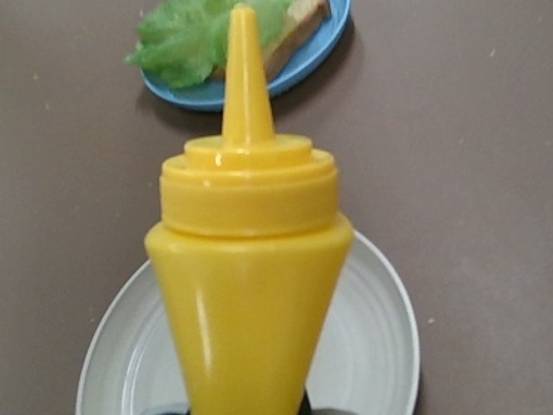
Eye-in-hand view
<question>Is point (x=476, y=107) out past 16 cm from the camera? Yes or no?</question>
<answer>Yes</answer>
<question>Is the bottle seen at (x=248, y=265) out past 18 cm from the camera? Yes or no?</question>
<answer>No</answer>
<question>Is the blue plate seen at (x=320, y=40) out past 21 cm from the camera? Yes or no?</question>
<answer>Yes</answer>
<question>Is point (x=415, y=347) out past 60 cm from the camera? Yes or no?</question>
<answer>No</answer>
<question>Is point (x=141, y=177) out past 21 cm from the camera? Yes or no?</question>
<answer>Yes</answer>
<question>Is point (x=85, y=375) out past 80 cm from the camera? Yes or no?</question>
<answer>No</answer>
